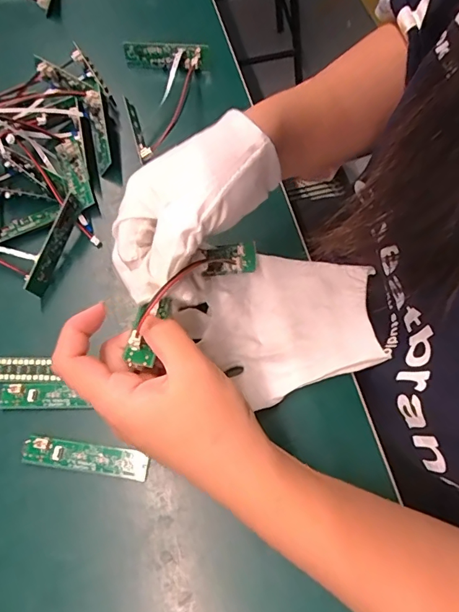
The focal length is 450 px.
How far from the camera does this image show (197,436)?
21.0 cm

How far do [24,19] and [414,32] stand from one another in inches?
15.93

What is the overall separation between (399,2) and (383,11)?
24mm

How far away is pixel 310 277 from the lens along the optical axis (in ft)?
1.082

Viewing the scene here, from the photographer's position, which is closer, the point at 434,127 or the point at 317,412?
the point at 434,127

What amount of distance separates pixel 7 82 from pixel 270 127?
1.266ft

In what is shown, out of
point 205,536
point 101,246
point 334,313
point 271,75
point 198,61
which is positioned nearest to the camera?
point 205,536

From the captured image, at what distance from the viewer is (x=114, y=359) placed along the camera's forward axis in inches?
9.64

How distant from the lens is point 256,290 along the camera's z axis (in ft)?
1.072

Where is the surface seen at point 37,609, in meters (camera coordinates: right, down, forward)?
(-0.112, 0.177, 0.263)

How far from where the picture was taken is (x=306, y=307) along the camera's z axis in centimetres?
32.3

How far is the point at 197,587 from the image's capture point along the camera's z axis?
26.3cm

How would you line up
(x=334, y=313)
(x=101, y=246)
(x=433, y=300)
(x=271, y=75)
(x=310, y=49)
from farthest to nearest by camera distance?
(x=310, y=49) → (x=271, y=75) → (x=101, y=246) → (x=334, y=313) → (x=433, y=300)

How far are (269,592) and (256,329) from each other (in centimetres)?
15.9

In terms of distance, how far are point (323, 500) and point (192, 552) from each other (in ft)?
0.334

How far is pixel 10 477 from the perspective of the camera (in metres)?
0.295

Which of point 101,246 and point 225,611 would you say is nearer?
point 225,611

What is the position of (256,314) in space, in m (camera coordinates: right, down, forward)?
(0.020, 0.006, 0.322)

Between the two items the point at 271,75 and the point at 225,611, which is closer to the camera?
the point at 225,611

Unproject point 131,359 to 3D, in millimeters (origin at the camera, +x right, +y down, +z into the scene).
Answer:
(-54, 29, 244)

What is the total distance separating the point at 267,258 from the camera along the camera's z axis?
332 millimetres

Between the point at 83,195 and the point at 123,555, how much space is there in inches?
10.48

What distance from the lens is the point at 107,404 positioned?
0.212 metres
